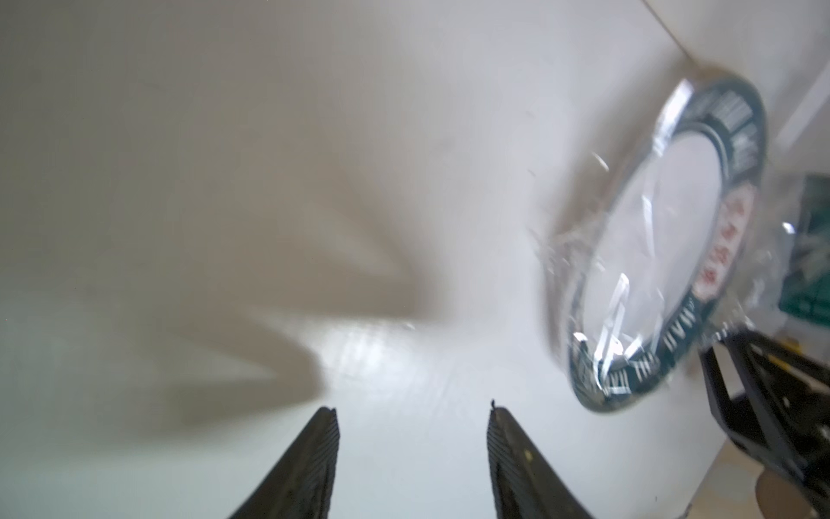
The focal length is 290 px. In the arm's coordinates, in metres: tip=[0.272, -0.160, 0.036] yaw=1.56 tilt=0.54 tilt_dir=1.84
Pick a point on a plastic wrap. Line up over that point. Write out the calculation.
Plastic wrap: pixel (641, 267)
Where the gripper would land: (383, 376)
Gap right in the picture ≈ 0.161 m
Gap up in the picture ≈ 0.018 m
Picture right, in the arm's axes = (cos(yaw), sin(yaw)) = (cos(1.56), sin(1.56)) = (0.011, 1.000)
Picture up, in the arm's axes = (-sin(yaw), cos(yaw)) = (-1.000, 0.011)
Move = gap right × picture right + gap up × picture up = 0.161 × (0.011, 1.000) + 0.018 × (-1.000, 0.011) = (-0.016, 0.161) m
Goal = tip + move = (0.272, -0.160) + (-0.016, 0.161) = (0.256, 0.001) m
Length of the move = √((-0.016)² + 0.161²) = 0.162 m
Lined up before the move (within 0.02 m)? 0.162 ≥ 0.02, so no
